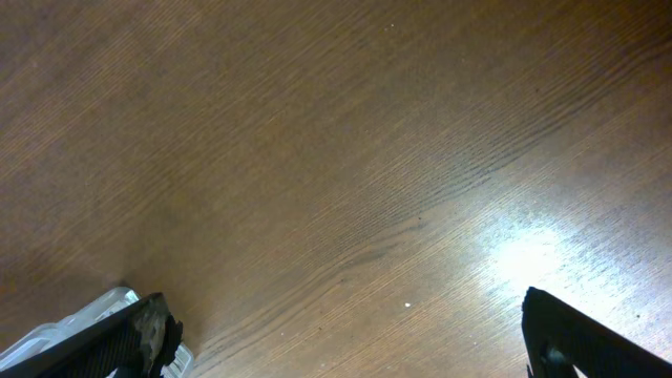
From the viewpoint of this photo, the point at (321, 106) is thirty-two centimetres away.
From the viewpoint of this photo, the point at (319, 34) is thirty-one centimetres away.
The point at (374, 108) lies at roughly thirty-two centimetres from the camera.
